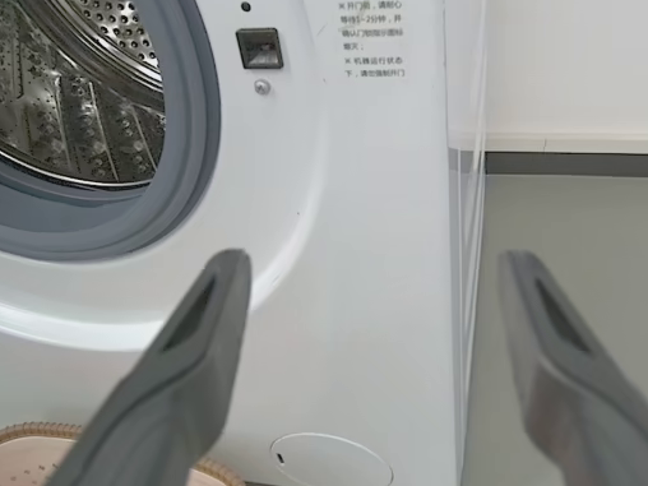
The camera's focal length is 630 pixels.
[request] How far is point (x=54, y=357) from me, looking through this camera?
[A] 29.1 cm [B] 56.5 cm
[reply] [B]
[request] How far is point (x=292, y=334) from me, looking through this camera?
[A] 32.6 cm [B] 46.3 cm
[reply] [B]
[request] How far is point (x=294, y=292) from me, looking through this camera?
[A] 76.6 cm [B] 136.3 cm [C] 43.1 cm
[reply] [C]
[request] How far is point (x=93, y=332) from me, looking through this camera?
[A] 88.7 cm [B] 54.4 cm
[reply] [B]
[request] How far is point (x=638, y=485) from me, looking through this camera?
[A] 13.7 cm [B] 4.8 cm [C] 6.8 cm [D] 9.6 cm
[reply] [C]
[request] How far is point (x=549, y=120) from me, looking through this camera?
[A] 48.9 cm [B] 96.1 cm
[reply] [B]
